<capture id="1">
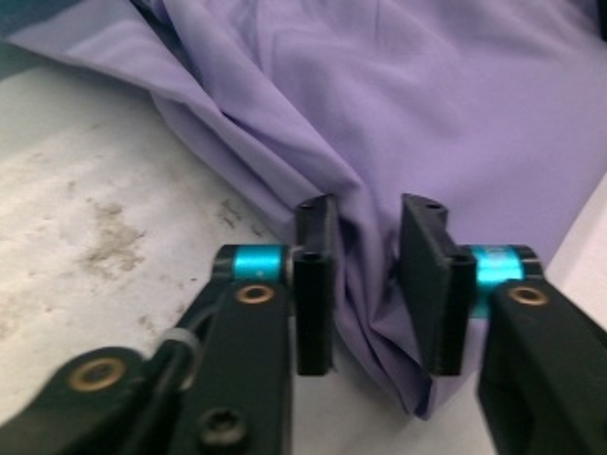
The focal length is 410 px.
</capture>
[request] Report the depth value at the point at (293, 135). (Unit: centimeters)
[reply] 10 cm.
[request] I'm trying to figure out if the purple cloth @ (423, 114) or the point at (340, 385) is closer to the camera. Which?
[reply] The point at (340, 385).
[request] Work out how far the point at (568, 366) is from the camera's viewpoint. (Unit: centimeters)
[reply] 5 cm.
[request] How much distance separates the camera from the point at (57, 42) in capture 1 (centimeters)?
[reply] 13 cm.
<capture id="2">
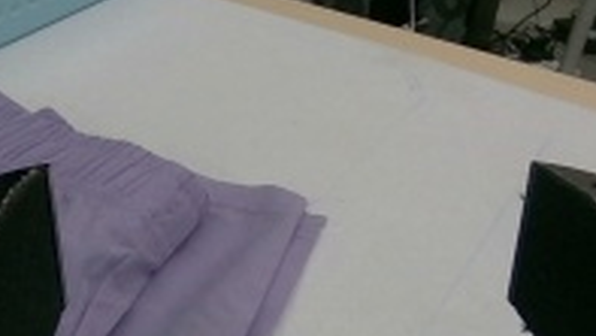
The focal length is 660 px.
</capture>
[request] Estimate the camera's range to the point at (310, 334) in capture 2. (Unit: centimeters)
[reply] 24 cm.
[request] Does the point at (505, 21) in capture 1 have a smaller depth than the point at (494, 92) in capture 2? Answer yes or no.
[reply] Yes.
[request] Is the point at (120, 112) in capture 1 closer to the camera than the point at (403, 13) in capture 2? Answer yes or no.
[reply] Yes.
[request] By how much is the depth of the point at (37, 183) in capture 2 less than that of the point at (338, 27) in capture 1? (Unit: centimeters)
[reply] 5 cm.
